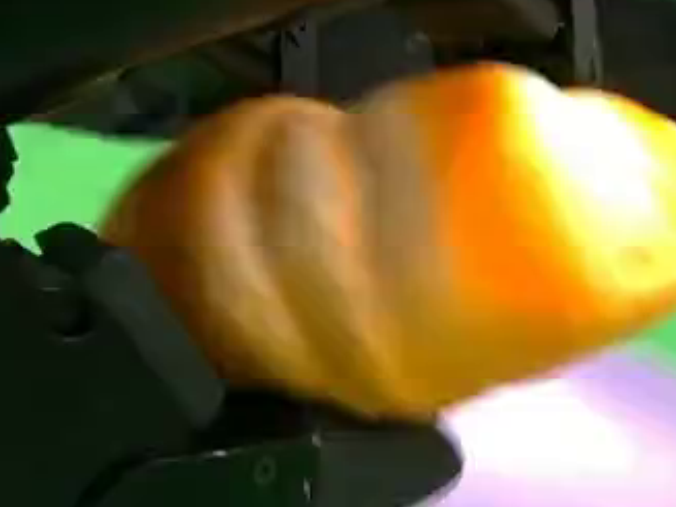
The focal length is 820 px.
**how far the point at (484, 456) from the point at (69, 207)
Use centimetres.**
Roughly 25.2 centimeters.

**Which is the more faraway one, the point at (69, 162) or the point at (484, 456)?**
The point at (69, 162), by depth.

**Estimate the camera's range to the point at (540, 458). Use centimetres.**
It's roughly 23.7 centimeters from the lens.

